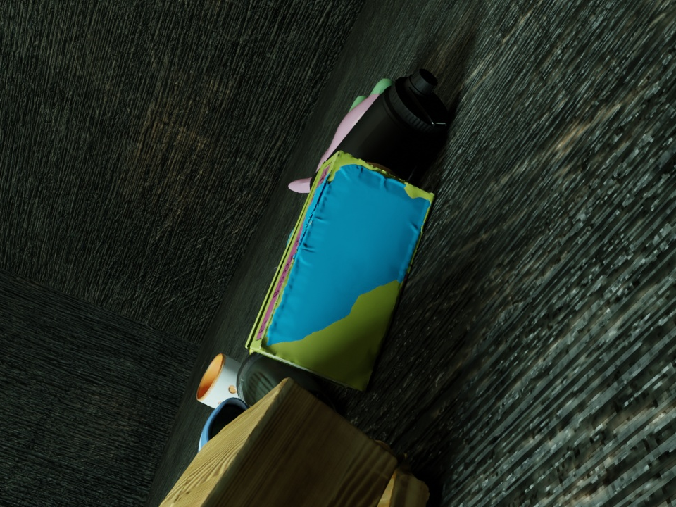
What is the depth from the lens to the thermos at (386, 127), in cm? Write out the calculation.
Edge pixels: (428, 70), (367, 162)
Physical size across the view: about 13.2 cm
Size in pixels = sqrt((428 - 367)^2 + (162 - 70)^2) = 110 px
Focal length: about 650 px
Distance from the camera = focal length * physical size / size in pixels = 650 * 13.2 / 110 = 78.0 cm
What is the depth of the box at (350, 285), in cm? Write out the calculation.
Edge pixels: (379, 167), (305, 370)
Physical size across the view: about 22.4 cm
Size in pixels = sqrt((379 - 305)^2 + (370 - 167)^2) = 216 px
Distance from the camera = focal length * physical size / size in pixels = 650 * 22.4 / 216 = 67.4 cm
